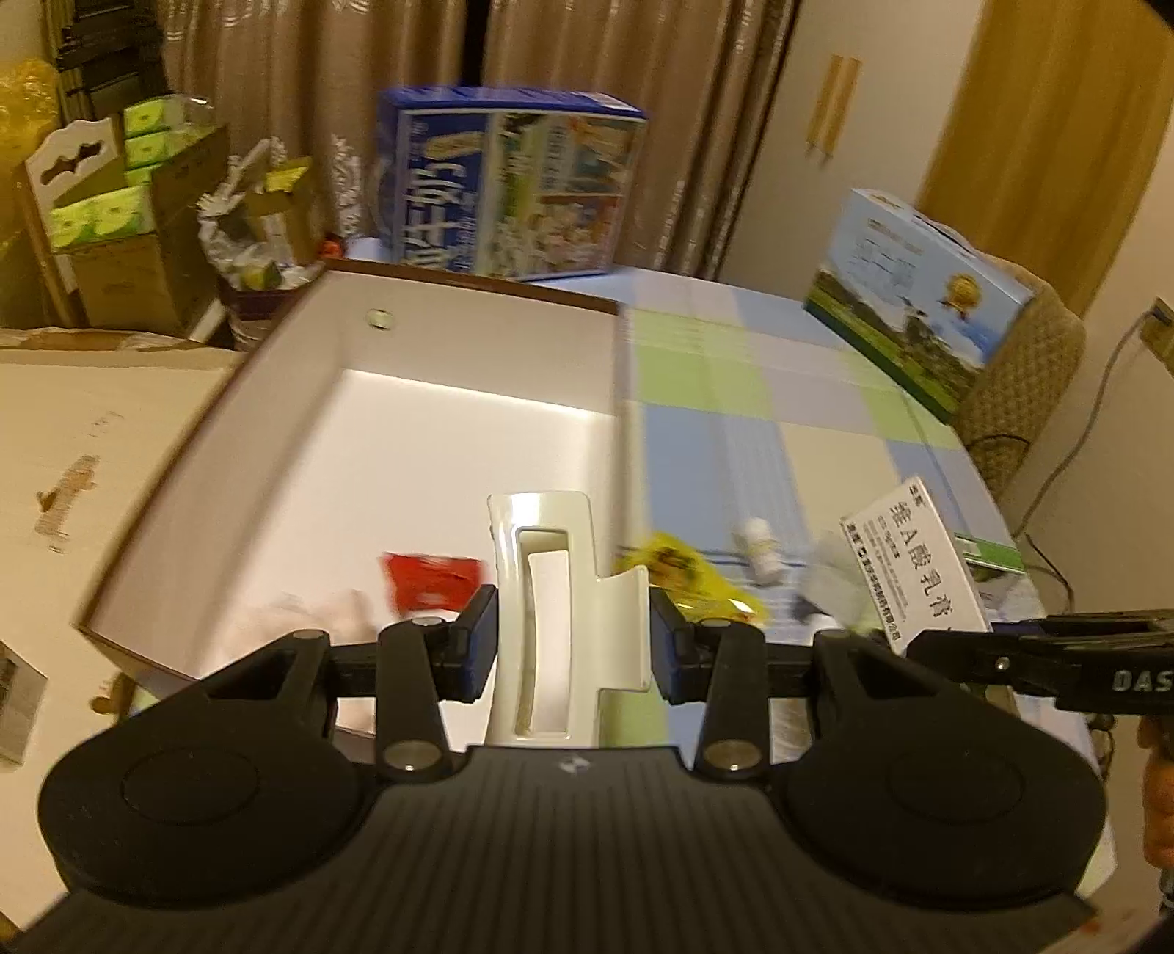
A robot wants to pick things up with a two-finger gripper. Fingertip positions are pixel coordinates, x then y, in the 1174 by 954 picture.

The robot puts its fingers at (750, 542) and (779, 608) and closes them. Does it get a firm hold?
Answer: No

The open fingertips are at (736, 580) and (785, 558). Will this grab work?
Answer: Yes

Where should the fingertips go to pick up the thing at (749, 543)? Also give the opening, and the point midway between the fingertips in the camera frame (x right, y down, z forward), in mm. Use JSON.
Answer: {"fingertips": [[725, 564], [784, 548]], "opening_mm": 60, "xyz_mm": [140, 71, 402]}

